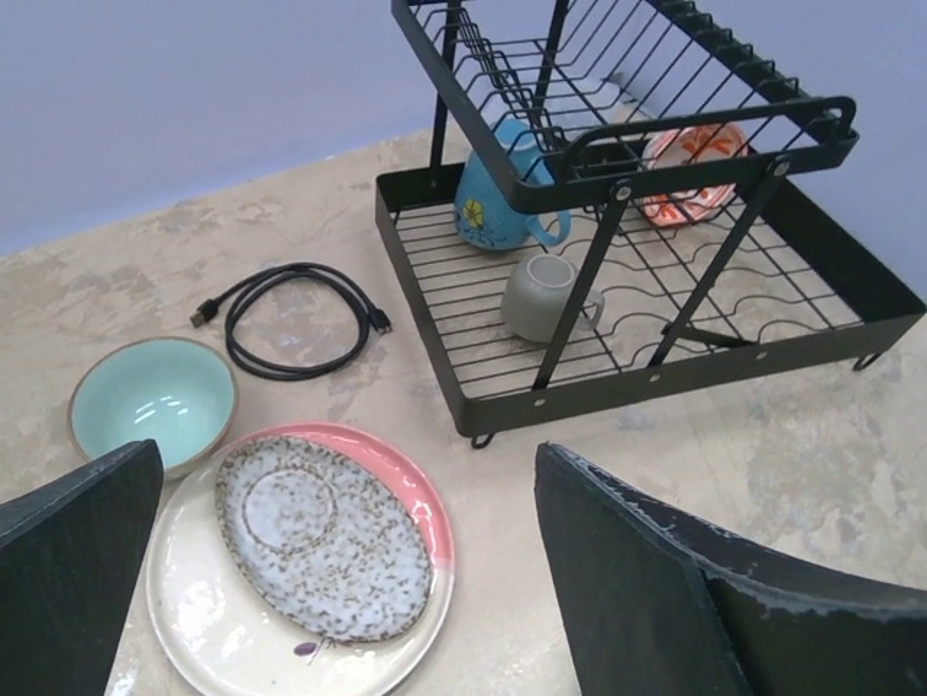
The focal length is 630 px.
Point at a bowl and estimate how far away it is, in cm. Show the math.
Pixel: (157, 392)
Edges: (78, 385), (231, 421)
Apparent size = √((231 - 78)² + (421 - 385)²) = 157 px
True size ≈ 11.6 cm
Distance from the camera = focal length · true size / apparent size = 630 · 11.6 / 157 = 46.5 cm
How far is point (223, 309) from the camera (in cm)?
58.7
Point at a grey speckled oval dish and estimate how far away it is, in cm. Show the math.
Pixel: (323, 540)
Edges: (233, 451), (408, 626)
Apparent size = √((408 - 233)² + (626 - 451)²) = 247 px
True size ≈ 17.4 cm
Distance from the camera = focal length · true size / apparent size = 630 · 17.4 / 247 = 44.4 cm
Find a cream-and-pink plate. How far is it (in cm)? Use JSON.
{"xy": [242, 653], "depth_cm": 39.4}
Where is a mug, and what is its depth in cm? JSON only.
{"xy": [488, 224], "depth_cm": 59.1}
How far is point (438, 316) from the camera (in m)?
0.578
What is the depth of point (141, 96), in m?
0.608
